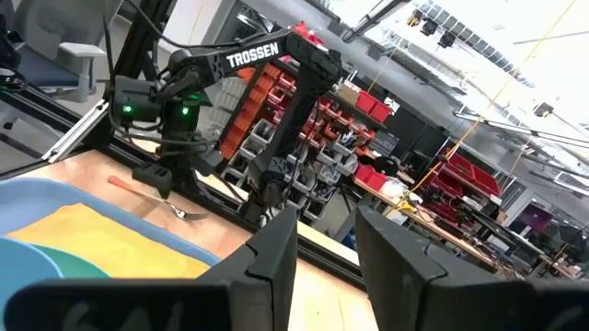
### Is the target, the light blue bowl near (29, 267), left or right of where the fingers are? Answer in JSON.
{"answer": "left"}

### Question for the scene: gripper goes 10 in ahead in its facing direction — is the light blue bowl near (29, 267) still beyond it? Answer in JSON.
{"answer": false}

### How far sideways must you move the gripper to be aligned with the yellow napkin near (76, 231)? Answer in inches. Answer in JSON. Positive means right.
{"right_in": -12.4}

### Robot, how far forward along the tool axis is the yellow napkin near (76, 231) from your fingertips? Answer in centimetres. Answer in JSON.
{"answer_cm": 25.6}

